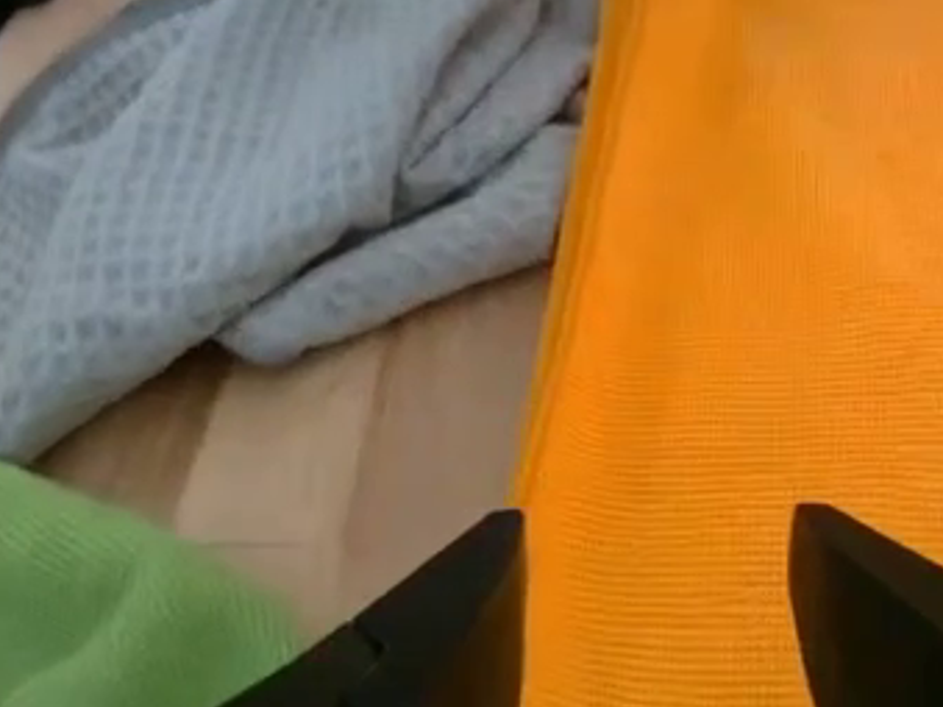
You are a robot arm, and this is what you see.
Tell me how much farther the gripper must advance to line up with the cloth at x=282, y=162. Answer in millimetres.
134 mm
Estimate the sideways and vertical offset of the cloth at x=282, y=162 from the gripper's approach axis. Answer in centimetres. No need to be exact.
Left by 8 cm / up by 3 cm
